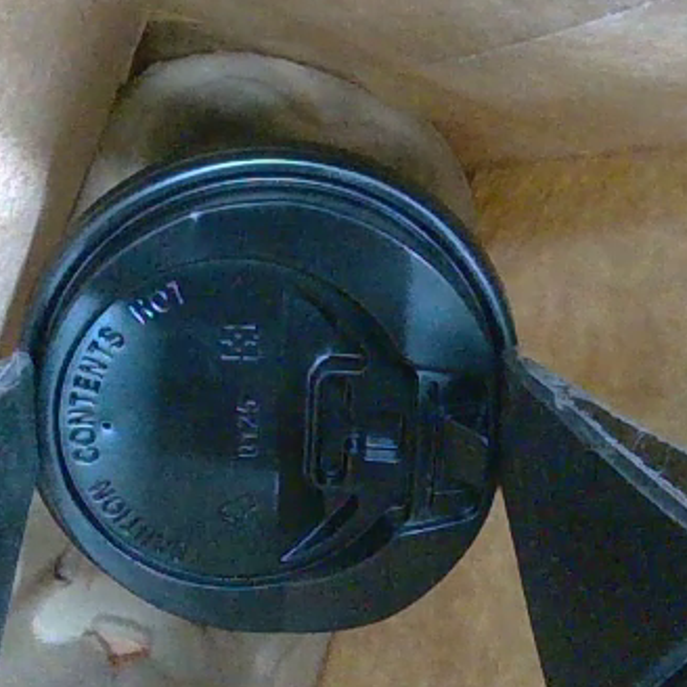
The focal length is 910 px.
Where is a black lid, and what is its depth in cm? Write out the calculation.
Location: (271, 334)
Opposite edges: (270, 151), (270, 629)
Size in the image = 629 - 151 = 478 px
Actual size ~ 7.9 cm
Distance = focal length * actual size / size in the image = 910 * 7.9 / 478 = 15.0 cm
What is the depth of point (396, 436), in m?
0.14
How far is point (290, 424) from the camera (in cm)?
14.5
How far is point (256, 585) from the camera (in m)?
0.15
